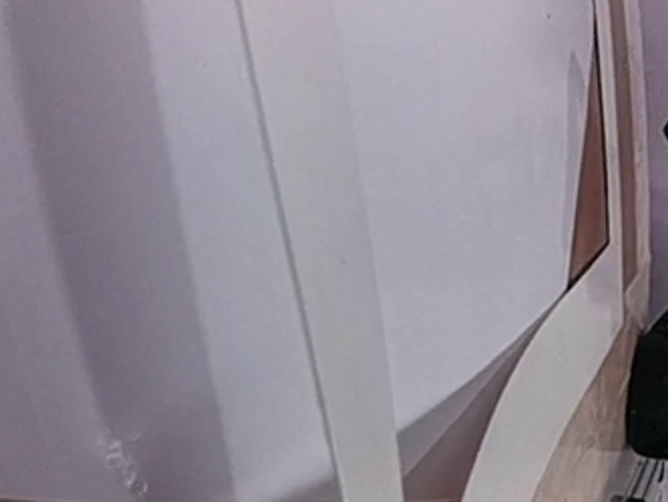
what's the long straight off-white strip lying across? a large pale, smooth surface
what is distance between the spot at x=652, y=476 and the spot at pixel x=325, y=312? around 451 mm
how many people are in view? There are no people in view.
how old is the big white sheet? can't tell from a photo
